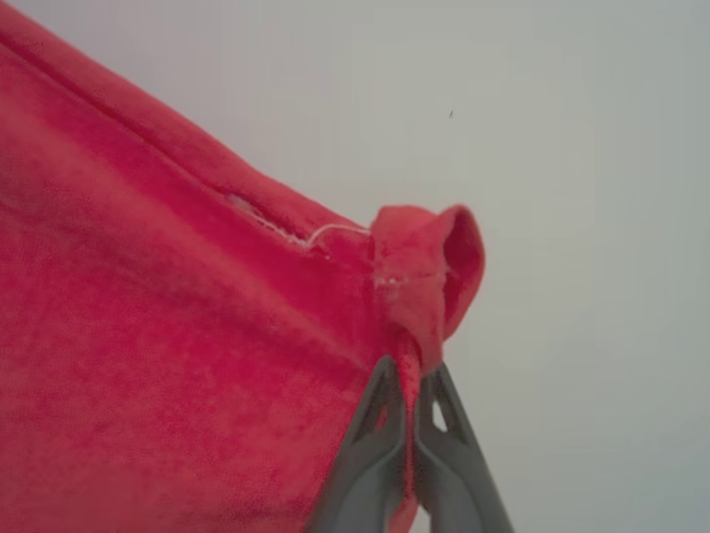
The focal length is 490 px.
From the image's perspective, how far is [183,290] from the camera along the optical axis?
0.16m

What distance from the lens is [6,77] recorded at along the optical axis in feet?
0.52

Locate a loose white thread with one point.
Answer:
[305,243]

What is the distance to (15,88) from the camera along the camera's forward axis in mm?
158

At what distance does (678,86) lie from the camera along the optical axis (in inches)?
8.81

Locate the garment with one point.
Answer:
[23, 324]

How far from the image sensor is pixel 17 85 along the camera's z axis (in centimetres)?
15.8

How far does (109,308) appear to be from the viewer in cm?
16.4
